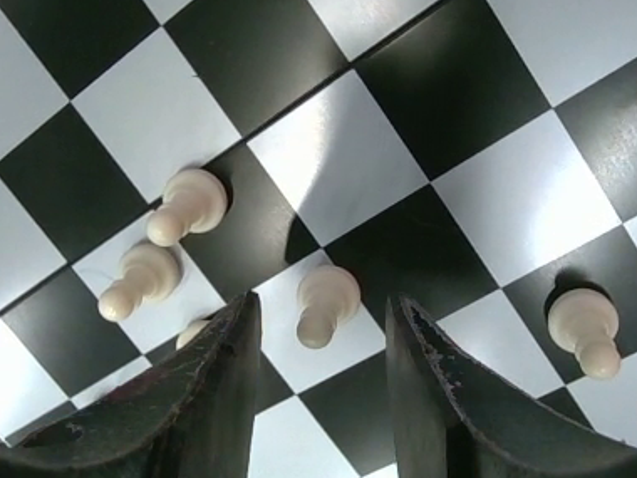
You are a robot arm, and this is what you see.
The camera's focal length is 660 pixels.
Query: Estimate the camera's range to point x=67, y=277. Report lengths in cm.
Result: 18.2 centimetres
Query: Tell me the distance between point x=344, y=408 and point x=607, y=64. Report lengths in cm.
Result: 10.8 centimetres
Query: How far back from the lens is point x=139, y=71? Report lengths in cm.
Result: 15.6 centimetres
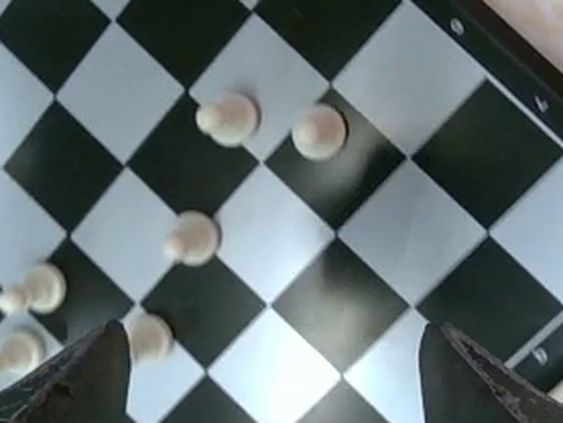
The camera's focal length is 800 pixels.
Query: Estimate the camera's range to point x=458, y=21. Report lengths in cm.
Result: 22.5 centimetres
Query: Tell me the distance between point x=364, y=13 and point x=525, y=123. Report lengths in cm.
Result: 5.6 centimetres
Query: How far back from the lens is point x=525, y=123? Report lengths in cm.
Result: 22.3 centimetres
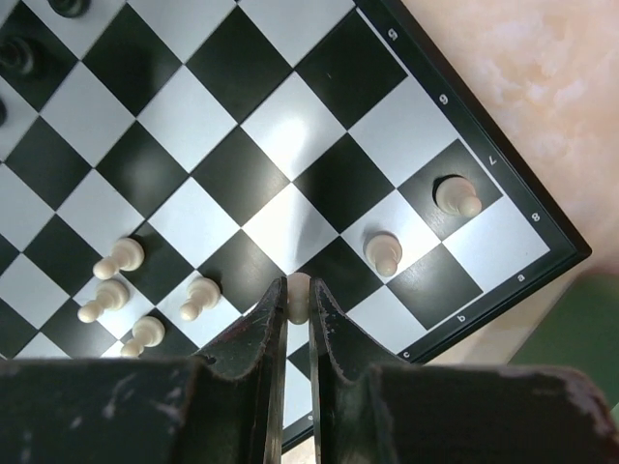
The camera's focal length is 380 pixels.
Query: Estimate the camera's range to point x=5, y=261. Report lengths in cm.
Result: 18.9 centimetres
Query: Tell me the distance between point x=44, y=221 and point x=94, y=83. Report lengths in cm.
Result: 7.2 centimetres
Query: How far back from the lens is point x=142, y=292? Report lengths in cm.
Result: 18.7 centimetres
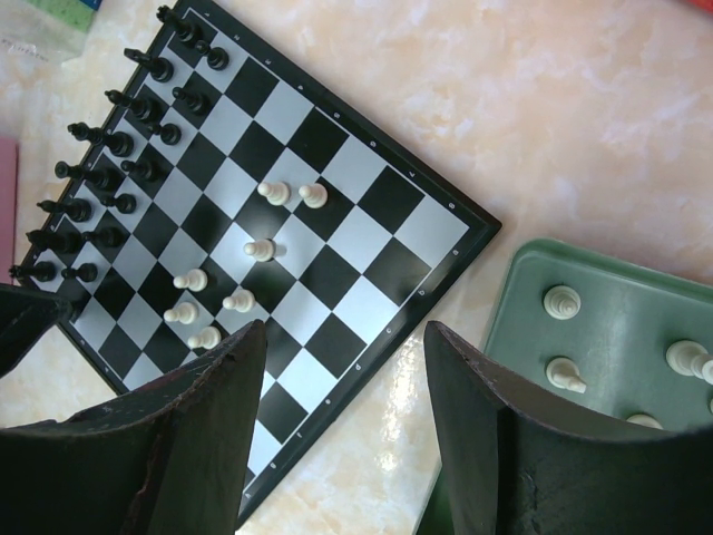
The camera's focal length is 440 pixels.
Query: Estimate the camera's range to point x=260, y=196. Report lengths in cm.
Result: 29.8 centimetres
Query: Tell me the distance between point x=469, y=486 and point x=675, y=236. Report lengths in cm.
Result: 22.1 centimetres
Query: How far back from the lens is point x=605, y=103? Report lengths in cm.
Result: 25.0 centimetres
